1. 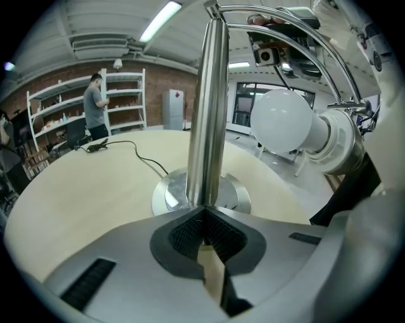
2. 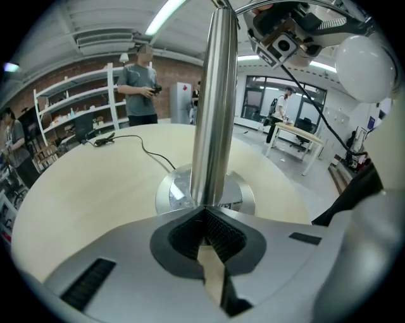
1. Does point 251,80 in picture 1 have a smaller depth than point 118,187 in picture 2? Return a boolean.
false
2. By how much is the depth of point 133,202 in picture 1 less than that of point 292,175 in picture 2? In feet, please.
4.4 feet
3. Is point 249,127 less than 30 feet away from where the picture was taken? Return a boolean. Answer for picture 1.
true
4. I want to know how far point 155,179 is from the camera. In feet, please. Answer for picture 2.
around 0.6 feet
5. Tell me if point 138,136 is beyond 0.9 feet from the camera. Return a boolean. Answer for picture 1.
true
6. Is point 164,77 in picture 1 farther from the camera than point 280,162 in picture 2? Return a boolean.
true
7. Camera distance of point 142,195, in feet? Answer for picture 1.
around 0.5 feet
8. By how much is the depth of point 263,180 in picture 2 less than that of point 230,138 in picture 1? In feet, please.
11.2 feet
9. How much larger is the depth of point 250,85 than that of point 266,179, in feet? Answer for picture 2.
around 11.1 feet
